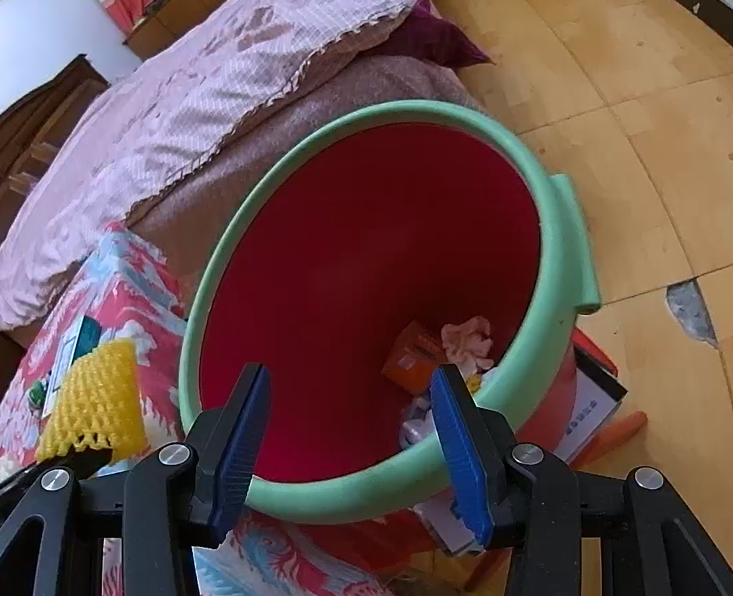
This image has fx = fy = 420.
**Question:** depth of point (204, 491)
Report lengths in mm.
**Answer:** 71

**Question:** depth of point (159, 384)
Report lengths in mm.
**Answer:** 238

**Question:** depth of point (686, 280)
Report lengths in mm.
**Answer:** 561

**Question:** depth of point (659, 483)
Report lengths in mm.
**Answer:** 64

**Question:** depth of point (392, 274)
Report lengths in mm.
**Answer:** 367

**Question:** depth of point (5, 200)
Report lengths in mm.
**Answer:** 1561

